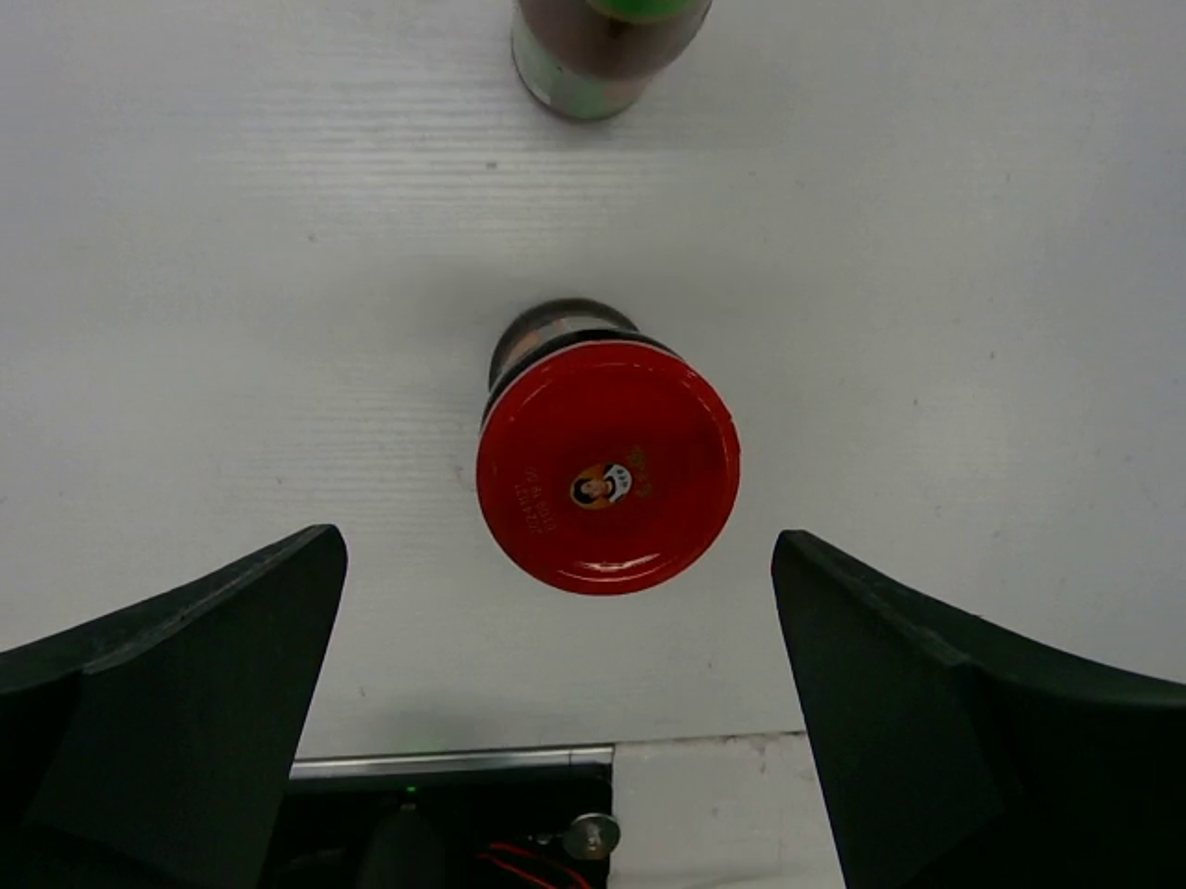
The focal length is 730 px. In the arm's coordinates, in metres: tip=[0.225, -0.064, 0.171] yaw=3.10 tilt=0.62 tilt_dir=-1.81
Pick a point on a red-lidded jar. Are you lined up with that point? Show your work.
Red-lidded jar: pixel (606, 452)
Going straight down, the gripper lands at: (547, 497)
Error right in the image ≈ 0.015 m
Error up in the image ≈ 0.011 m
Image right, in the arm's axes = (cos(yaw), sin(yaw)) = (cos(3.10), sin(3.10)) = (-0.999, 0.042)
Image up, in the arm's axes = (-sin(yaw), cos(yaw)) = (-0.042, -0.999)
Move = error right × image right + error up × image up = 0.015 × (-0.999, 0.042) + 0.011 × (-0.042, -0.999) = (-0.015, -0.010) m
Goal = tip + move = (0.225, -0.064) + (-0.015, -0.010) = (0.210, -0.074) m
Distance to move = √((-0.015)² + (-0.010)²) = 0.018 m
Lined up (within 0.02 m)? 0.018 < 0.02, so yes
